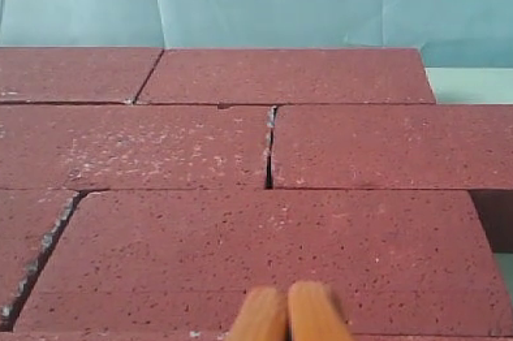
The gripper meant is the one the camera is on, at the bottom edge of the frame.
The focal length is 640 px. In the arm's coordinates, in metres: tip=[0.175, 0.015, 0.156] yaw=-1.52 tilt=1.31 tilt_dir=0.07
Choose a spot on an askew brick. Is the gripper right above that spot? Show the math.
Askew brick: at (143, 260)
Going straight down, the gripper lands: below the image
Error right in the image ≈ -0.084 m
Error up in the image ≈ 0.169 m
Image right, in the arm's axes = (cos(yaw), sin(yaw)) = (cos(-1.52), sin(-1.52)) = (0.051, -0.999)
Image up, in the arm's axes = (-sin(yaw), cos(yaw)) = (0.999, 0.051)
Move = error right × image right + error up × image up = -0.084 × (0.051, -0.999) + 0.169 × (0.999, 0.051) = (0.165, 0.093) m
New position = tip + move = (0.175, 0.015) + (0.165, 0.093) = (0.340, 0.108) m
Distance to move = √(0.165² + 0.093²) = 0.189 m
Lined up (within 0.02 m)? 0.189 ≥ 0.02, so no
